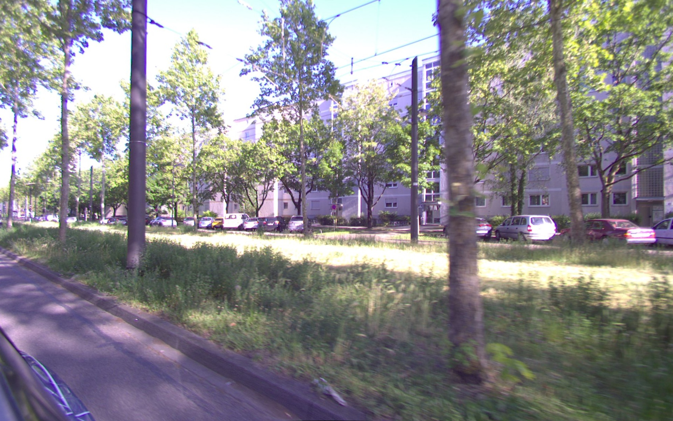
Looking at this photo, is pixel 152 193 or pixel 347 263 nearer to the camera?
pixel 347 263

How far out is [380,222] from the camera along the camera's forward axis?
49.4m

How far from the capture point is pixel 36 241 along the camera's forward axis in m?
13.6

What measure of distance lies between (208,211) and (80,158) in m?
27.7

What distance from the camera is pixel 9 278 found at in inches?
335

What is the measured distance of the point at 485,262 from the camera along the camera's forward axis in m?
10.0

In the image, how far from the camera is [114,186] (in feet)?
219

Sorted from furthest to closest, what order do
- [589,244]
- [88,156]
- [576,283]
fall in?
[88,156] → [589,244] → [576,283]

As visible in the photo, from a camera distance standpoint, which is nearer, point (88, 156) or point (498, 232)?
point (498, 232)

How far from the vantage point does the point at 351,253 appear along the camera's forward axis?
12.2m

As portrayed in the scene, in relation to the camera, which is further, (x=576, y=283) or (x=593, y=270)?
(x=593, y=270)

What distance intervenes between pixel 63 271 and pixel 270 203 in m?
54.0

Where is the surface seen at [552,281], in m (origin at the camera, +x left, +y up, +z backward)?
(-4.41, -1.40, -6.96)

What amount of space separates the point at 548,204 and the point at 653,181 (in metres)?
8.52

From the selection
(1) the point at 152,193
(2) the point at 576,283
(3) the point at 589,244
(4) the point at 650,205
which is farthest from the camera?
(1) the point at 152,193

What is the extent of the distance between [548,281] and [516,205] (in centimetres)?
2845

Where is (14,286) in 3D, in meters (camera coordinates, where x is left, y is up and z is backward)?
(6.81, -1.61, -7.53)

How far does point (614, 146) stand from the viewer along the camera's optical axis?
2396 centimetres

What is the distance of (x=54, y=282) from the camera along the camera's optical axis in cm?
763

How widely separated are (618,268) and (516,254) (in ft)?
8.22

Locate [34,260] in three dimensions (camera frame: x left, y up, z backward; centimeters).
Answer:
(893, -150, -1054)

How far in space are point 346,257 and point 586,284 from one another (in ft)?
19.8

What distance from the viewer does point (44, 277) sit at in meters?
8.25
